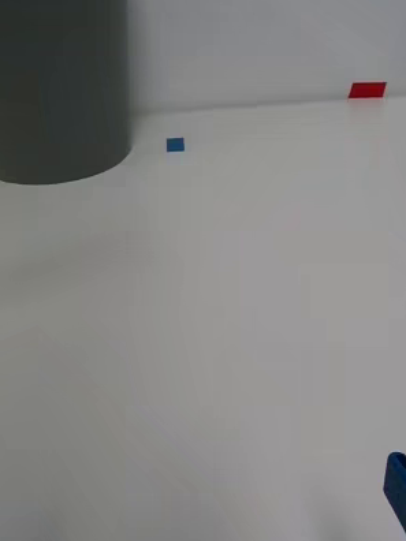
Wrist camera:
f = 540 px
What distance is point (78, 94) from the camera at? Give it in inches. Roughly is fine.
19
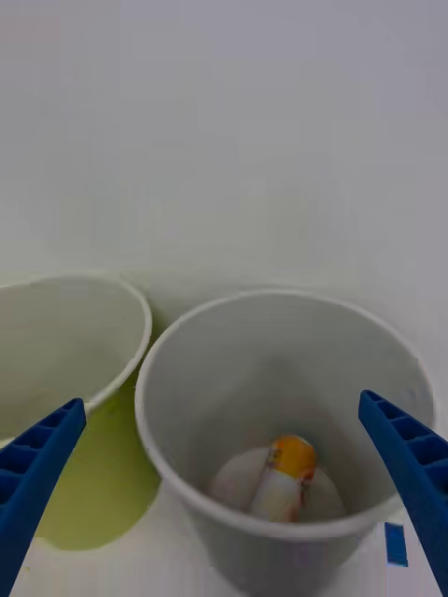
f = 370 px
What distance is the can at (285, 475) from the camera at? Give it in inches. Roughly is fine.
15
